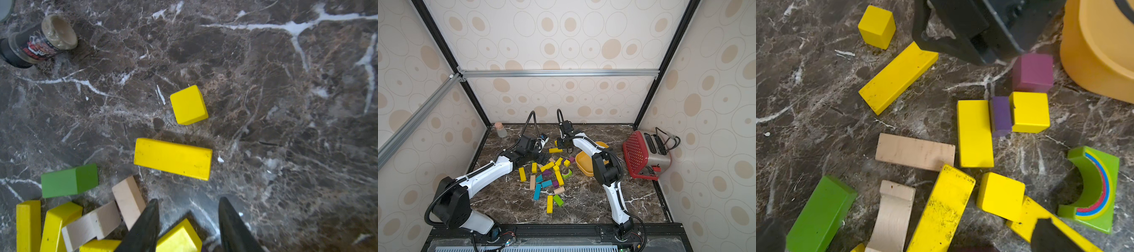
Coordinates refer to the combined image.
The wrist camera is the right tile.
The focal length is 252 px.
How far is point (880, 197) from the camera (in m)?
0.243
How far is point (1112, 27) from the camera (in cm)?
27.3
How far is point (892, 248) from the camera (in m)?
0.211
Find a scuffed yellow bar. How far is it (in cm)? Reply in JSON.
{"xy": [937, 224], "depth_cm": 21.2}
